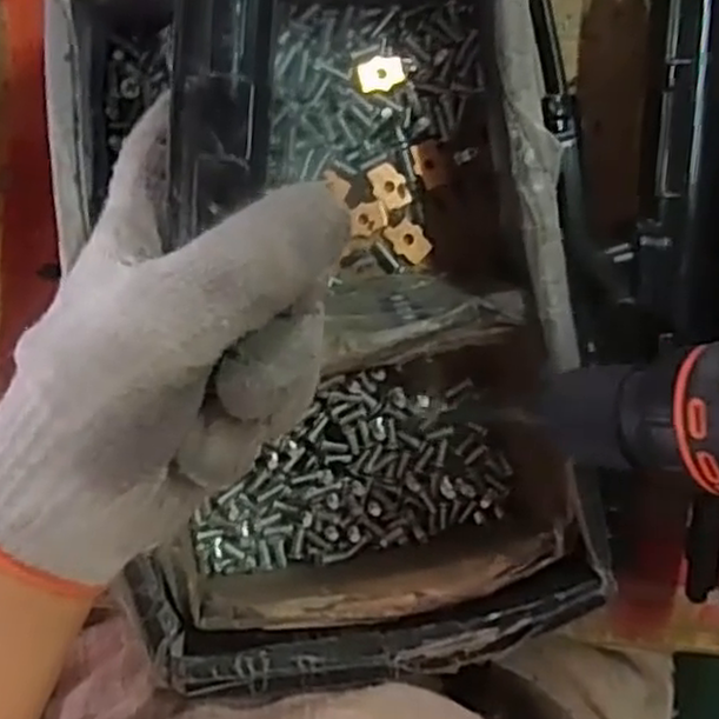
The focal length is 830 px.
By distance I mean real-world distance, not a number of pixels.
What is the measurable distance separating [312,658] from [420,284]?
0.145 meters

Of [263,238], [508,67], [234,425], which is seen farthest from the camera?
[508,67]

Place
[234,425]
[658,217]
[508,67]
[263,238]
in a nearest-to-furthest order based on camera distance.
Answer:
[263,238], [234,425], [508,67], [658,217]

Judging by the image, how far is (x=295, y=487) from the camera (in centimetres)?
33.7

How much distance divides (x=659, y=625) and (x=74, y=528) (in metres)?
0.260

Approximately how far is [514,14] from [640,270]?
0.355ft

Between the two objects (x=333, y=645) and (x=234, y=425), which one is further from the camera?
(x=333, y=645)

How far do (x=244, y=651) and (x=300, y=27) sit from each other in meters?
0.234

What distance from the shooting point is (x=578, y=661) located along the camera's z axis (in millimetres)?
443

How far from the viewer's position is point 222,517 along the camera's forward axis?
33.4cm

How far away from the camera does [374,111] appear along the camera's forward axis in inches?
12.92

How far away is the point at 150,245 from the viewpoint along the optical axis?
239mm

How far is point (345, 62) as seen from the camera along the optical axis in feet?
1.059

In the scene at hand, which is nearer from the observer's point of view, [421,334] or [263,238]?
[263,238]

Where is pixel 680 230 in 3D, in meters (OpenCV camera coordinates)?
(0.125, -0.051, 0.322)

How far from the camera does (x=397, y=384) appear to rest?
344 mm

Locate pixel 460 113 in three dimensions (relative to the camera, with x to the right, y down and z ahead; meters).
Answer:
(0.043, -0.104, 0.341)

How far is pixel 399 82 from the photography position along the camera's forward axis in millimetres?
330

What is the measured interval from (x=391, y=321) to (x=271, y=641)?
122 mm

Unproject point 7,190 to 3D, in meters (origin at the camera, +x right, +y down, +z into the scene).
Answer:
(-0.138, -0.067, 0.318)

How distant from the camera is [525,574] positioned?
31.5 centimetres

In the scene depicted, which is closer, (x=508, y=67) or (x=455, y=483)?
(x=508, y=67)

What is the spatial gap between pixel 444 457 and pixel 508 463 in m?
0.027
